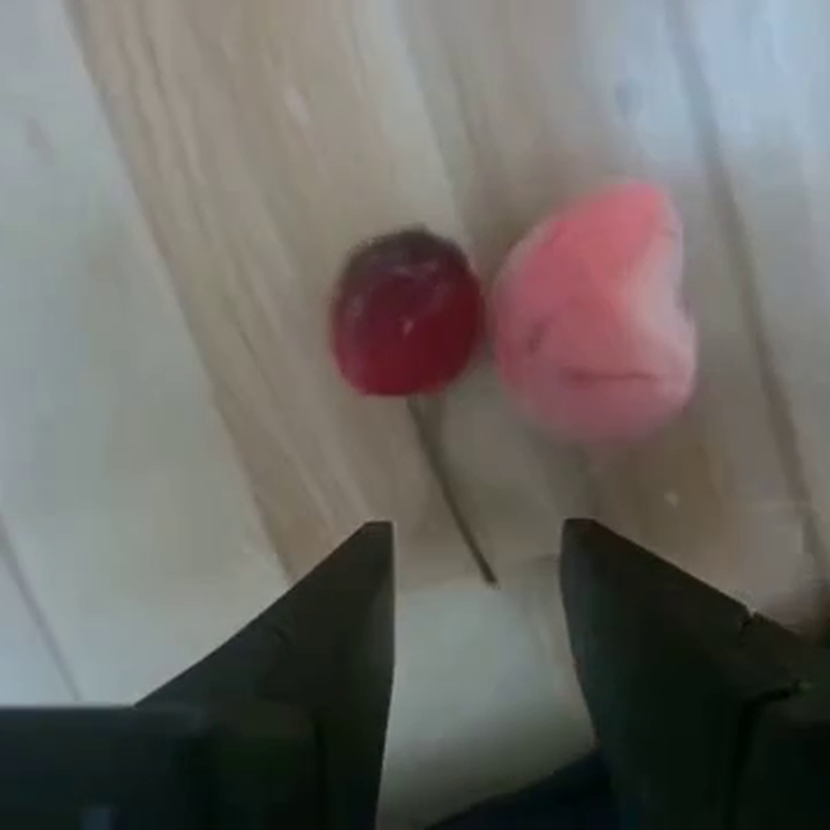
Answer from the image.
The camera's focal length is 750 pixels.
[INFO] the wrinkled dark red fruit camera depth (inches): 3.8
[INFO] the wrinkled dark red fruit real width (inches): 0.8
